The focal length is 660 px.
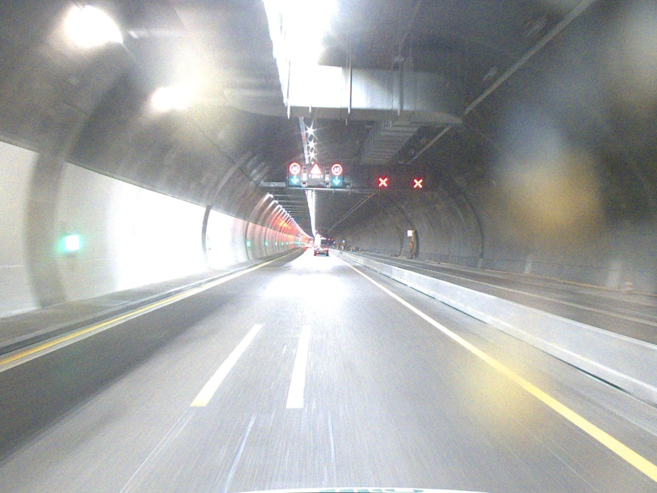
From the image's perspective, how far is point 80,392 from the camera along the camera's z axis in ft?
22.4

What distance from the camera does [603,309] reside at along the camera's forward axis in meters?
16.4

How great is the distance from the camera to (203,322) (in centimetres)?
1291

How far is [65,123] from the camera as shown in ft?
45.5

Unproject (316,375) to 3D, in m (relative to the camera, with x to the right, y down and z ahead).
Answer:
(-0.14, 1.45, 7.87)

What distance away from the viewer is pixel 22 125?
12.1 metres

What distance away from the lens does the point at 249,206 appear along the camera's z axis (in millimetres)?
49377

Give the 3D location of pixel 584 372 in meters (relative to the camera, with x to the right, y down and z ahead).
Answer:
(3.18, 1.49, 8.21)

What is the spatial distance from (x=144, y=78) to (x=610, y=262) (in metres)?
18.0

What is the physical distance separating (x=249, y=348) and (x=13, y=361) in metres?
3.12

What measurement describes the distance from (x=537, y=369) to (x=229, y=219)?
35.3 m

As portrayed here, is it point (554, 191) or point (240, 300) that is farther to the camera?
point (554, 191)

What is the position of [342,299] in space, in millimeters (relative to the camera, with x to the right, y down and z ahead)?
(381, 1418, 18567)

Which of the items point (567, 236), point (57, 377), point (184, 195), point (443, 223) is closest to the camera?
point (57, 377)

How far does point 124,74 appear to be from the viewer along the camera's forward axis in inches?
583

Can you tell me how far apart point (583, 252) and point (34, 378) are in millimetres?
24432

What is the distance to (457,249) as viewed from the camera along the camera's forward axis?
52224 millimetres

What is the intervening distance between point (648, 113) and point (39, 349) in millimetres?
16883

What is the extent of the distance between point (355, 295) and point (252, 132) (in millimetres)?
12706

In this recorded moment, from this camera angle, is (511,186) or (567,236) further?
(511,186)

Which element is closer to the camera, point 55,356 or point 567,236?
point 55,356

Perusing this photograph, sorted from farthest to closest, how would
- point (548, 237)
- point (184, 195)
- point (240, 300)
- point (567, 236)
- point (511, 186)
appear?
point (511, 186) → point (548, 237) → point (567, 236) → point (184, 195) → point (240, 300)

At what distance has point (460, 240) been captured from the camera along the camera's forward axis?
5101 centimetres
